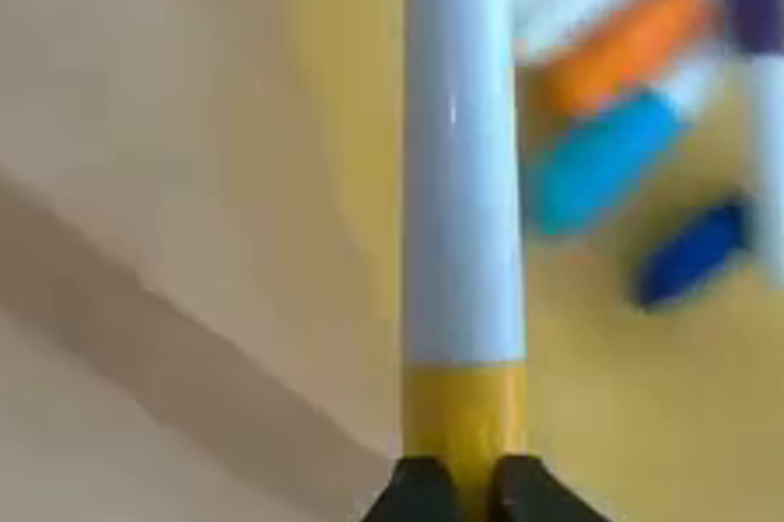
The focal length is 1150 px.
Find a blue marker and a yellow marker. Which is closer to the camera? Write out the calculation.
Blue marker: pixel (712, 239), depth ≈ 24.5 cm
Yellow marker: pixel (463, 327), depth ≈ 11.0 cm
Depths: 11.0 < 24.5
Answer: yellow marker
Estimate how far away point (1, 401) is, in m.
0.200
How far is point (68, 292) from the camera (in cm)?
20.3
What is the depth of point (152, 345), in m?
0.211
